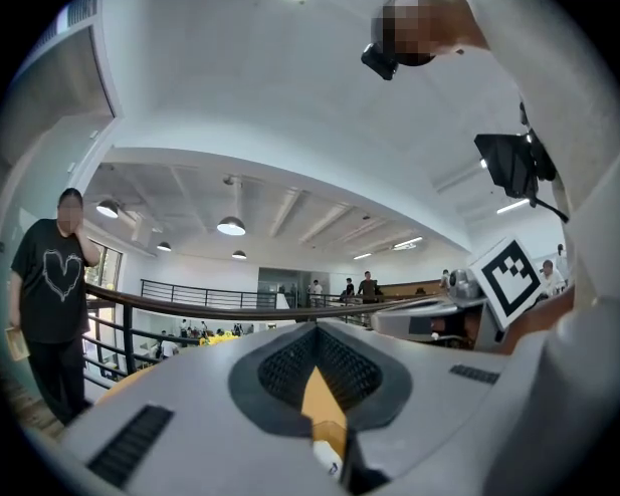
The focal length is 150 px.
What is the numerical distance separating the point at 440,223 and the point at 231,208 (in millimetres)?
5018

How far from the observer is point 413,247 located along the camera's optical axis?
490.8 cm

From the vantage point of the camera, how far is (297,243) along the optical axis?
6100 millimetres

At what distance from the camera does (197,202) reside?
11.484 feet

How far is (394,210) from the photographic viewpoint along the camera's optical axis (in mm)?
1648

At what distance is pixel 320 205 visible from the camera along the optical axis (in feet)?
13.365

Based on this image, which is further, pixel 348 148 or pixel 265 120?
pixel 348 148

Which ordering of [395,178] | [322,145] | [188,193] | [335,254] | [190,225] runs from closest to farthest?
[322,145] < [395,178] < [188,193] < [190,225] < [335,254]

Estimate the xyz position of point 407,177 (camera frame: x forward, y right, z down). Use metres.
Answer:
(2.155, 1.643, -1.206)

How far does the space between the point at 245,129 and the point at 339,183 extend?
3.372ft

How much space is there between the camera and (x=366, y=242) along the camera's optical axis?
5539 mm

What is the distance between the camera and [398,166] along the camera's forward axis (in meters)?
2.128

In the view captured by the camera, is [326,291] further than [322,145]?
Yes

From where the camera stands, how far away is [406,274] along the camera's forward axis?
486.2cm

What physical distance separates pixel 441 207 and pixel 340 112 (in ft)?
9.182

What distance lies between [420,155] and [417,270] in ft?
12.854

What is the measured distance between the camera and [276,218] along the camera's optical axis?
4.762 metres

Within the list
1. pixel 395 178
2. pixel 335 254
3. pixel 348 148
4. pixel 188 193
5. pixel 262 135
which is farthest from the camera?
pixel 335 254

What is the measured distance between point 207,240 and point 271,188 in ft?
10.832

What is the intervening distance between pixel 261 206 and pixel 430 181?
4353 millimetres

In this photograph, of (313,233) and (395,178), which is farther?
(313,233)

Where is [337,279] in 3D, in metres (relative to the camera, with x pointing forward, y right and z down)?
(5.684, 1.041, 1.221)

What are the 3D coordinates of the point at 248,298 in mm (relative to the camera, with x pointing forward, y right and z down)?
(5102, -2211, 1828)
